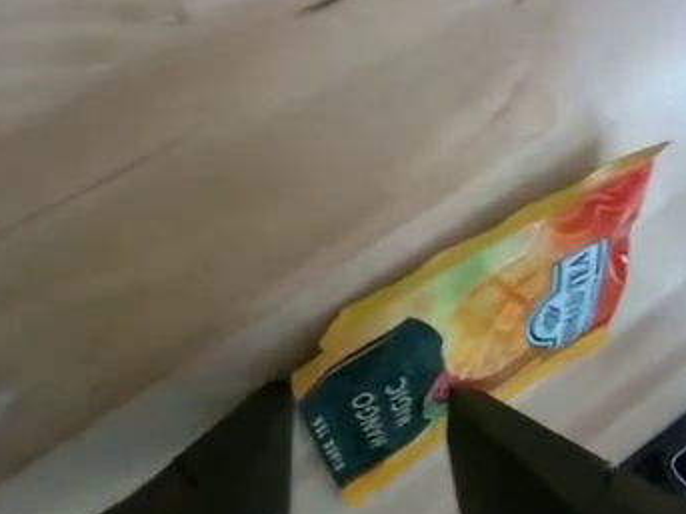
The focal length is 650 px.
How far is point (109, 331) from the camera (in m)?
0.083
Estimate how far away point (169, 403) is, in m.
0.099
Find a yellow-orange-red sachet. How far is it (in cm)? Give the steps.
Position in the image: (491, 317)
Endpoints: (310, 435), (639, 215)
Span in pixels = √((639 - 310)² + (435 - 215)²) = 396 px
True span ≈ 7.4 cm
Depth = focal length × true span / span in pixels = 650 × 7.4 / 396 = 12.1 cm
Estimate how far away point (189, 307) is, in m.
0.088
